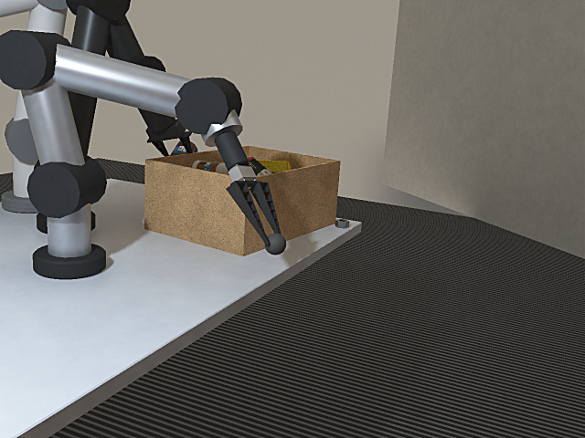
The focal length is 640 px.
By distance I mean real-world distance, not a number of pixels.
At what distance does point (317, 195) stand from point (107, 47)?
613 mm

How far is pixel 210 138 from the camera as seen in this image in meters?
1.20

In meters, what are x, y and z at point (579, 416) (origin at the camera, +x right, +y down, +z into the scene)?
(1.160, 0.799, 2.602)

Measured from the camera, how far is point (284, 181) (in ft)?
4.84

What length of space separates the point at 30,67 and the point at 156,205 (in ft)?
1.58

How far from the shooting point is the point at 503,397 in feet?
8.90

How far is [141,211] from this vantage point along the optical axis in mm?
1714

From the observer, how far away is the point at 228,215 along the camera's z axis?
4.589 ft

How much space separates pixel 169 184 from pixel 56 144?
1.168ft

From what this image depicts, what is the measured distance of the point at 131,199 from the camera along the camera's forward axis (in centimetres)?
183.6

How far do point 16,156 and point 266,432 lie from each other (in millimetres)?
1340

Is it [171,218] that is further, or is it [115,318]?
[171,218]

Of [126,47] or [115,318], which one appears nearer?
[115,318]

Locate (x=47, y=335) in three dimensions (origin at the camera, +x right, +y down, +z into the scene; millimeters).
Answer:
(-368, 175, 965)

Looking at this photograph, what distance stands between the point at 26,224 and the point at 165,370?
4.512ft

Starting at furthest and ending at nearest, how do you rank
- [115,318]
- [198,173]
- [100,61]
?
[198,173], [100,61], [115,318]

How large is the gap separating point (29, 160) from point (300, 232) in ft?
2.27

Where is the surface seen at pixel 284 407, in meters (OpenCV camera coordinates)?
(-0.030, 0.739, 2.524)

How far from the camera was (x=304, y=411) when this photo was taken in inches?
98.72

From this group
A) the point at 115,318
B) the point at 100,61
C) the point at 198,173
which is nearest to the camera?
the point at 115,318

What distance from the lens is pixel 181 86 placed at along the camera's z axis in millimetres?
1188

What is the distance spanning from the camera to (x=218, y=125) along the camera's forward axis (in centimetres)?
118.5

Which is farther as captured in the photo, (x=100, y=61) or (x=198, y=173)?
(x=198, y=173)
